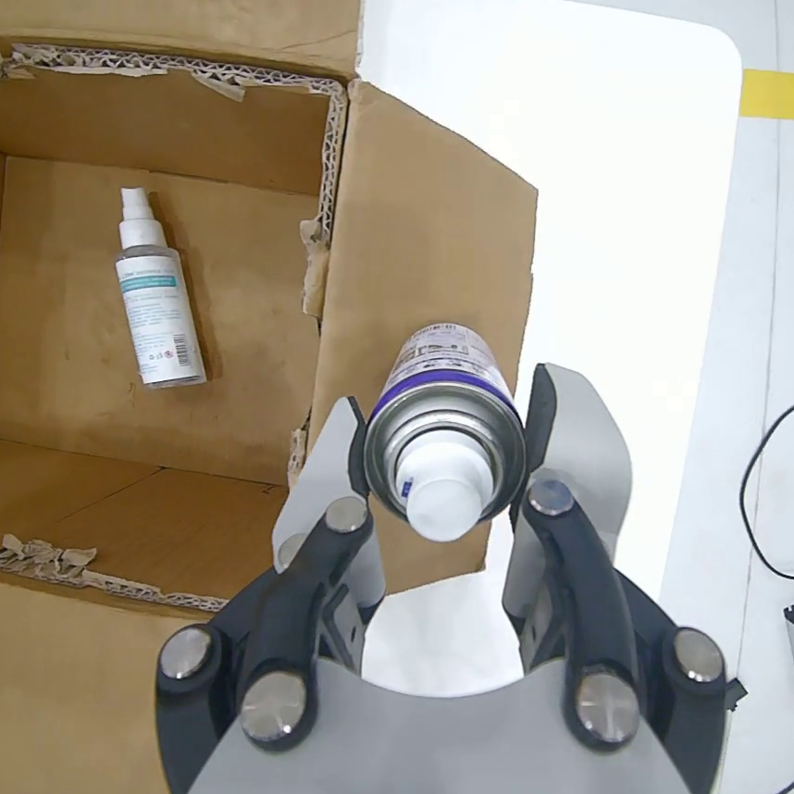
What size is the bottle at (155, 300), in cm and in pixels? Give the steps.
True size ~ 13.6 cm
Opposite edges: (130, 188), (175, 385)
Size in the image = sqrt((175 - 130)**2 + (385 - 188)**2) = 202 px
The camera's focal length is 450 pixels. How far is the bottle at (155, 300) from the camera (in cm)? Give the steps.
Distance = focal length * true size / size in the image = 450 * 13.6 / 202 = 30.3 cm
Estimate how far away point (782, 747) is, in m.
0.938
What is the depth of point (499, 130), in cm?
33.2
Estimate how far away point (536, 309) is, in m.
0.343
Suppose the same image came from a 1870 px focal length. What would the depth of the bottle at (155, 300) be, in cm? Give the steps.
Distance = focal length * true size / size in the image = 1870 * 13.6 / 202 = 125.9 cm
